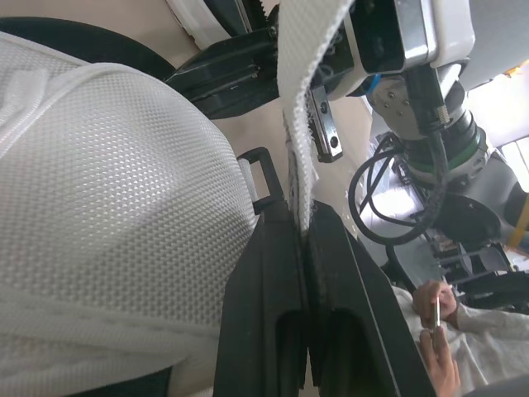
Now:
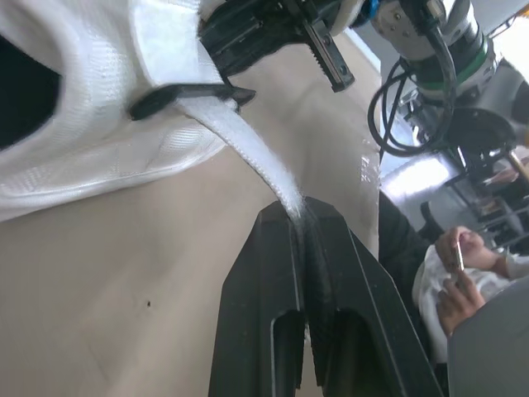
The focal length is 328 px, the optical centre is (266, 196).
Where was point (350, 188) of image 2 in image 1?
hidden
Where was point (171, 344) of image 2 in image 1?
out of view
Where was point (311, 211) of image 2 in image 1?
on the gripper
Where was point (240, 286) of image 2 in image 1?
on the gripper
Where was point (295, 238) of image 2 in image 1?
on the gripper
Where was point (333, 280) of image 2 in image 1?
on the gripper
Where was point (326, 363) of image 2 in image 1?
on the gripper
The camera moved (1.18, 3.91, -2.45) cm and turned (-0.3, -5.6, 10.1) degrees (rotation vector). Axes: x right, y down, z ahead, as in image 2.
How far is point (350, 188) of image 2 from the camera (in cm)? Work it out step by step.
Match in image 1: hidden, so can't triangulate
Depth ≈ 29.0 cm
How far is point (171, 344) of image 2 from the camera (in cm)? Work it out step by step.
Match in image 1: out of view, so can't triangulate
Depth ≈ 11.9 cm
